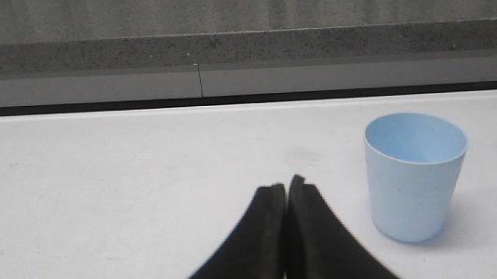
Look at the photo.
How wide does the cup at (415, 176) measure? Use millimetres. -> around 66 mm
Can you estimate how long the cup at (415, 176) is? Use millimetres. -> around 105 mm
